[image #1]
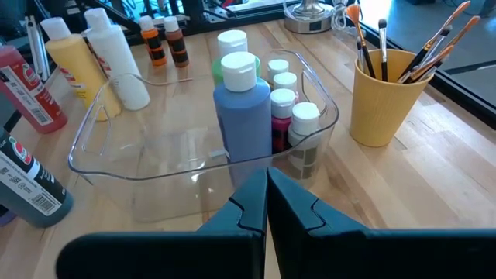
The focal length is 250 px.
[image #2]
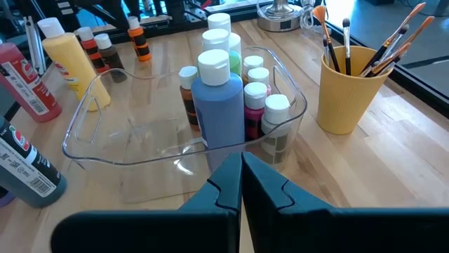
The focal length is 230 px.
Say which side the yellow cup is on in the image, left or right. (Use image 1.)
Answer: right
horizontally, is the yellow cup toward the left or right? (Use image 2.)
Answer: right
